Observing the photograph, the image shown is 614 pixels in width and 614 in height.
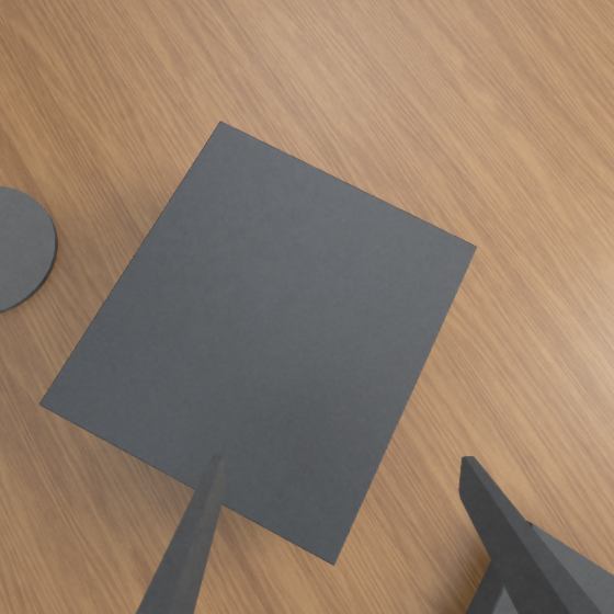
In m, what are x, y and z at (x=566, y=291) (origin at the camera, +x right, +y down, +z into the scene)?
(0.177, -0.011, 0.311)

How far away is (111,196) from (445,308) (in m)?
0.23

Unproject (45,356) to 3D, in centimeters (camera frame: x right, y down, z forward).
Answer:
(-16.4, 3.1, 28.5)

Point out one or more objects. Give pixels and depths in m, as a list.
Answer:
- box (266,338): 0.217 m

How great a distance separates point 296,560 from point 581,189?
0.32 m

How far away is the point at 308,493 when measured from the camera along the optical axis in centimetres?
20.2

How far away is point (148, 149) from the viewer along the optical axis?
31.9cm

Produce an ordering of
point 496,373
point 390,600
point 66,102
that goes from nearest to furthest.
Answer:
point 390,600
point 496,373
point 66,102

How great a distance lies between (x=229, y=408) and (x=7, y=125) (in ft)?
0.88

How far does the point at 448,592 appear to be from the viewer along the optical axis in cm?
26.6

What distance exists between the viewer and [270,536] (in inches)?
10.57

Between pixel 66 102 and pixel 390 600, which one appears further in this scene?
pixel 66 102

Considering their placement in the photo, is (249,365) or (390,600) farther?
(390,600)

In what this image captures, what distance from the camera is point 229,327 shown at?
0.712 feet

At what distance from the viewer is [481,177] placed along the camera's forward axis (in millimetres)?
327

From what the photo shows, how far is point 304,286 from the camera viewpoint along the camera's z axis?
22.3cm

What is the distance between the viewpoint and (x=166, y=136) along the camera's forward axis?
322 millimetres

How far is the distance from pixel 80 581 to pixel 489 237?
1.091 feet
